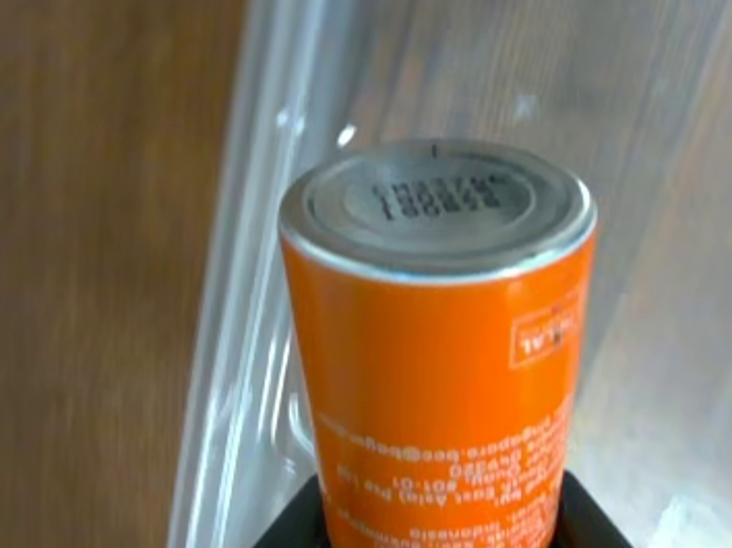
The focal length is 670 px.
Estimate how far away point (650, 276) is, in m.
0.24
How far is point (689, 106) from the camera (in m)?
0.22
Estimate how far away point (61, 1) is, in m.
0.19
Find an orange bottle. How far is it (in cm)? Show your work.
Location: (435, 228)
Edges: (308, 391), (573, 388)
Apparent span = √((573 - 308)² + (391 - 388)²) = 265 px
True span ≈ 2.5 cm
Distance = focal length · true span / apparent span = 670 · 2.5 / 265 = 6.3 cm
